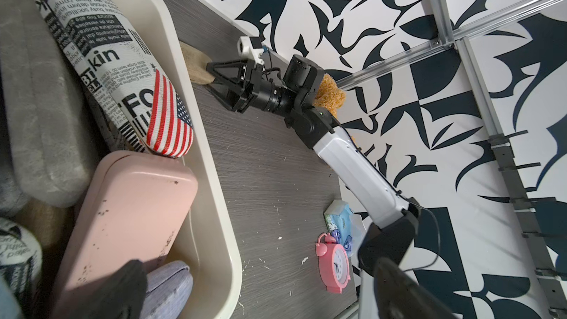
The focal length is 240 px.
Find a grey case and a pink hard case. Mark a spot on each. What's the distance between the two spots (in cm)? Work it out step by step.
Grey case: pixel (43, 111), depth ≈ 15.7 cm
Pink hard case: pixel (128, 216), depth ≈ 16.5 cm
Difference across the image ≈ 8.5 cm
Depth difference = 16.5 − 15.7 = 0.8 cm
Total distance = √(difference across the image² + depth difference²) = √(8.5² + 0.8²) = 8.5 cm
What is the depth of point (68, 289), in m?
0.156
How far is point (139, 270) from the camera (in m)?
0.094
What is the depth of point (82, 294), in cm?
16.3
